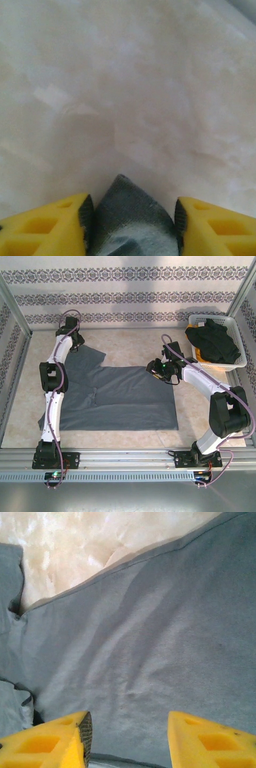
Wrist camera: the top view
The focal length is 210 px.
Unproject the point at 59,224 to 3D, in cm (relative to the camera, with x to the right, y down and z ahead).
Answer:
(-2.2, 3.1, 6.6)

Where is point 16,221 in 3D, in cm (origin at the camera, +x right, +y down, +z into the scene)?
(-3.6, 3.0, 6.8)

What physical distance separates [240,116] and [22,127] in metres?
0.109

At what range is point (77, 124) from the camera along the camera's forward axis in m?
0.095

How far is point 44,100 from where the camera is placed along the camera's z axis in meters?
0.093

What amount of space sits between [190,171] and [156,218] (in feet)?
0.108

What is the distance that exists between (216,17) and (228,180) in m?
0.088

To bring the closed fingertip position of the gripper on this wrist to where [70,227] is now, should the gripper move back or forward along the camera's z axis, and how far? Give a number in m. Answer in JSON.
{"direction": "back", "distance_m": 0.028}

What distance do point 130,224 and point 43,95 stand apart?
6.5 cm

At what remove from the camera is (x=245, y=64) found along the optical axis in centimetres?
11.5

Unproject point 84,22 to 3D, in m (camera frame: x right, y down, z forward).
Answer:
(-0.020, -0.049, 0.098)

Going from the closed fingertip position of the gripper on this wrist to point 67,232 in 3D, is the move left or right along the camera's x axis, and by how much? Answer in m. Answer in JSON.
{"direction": "left", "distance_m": 0.021}

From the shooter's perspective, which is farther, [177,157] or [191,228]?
[177,157]

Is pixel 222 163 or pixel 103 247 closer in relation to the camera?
pixel 103 247

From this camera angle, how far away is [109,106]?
98 millimetres

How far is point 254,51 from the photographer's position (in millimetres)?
117

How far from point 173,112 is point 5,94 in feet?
0.252

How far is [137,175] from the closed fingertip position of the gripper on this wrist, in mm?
14

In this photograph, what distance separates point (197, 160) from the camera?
0.106 meters

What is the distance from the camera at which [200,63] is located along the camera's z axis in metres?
0.109

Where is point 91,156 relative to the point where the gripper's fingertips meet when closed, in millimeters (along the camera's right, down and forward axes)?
(-19, -22, 2)

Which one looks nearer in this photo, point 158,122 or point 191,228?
point 191,228

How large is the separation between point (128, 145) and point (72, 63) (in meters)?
0.046

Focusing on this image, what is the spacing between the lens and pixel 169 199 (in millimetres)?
102

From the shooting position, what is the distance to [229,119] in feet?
0.365
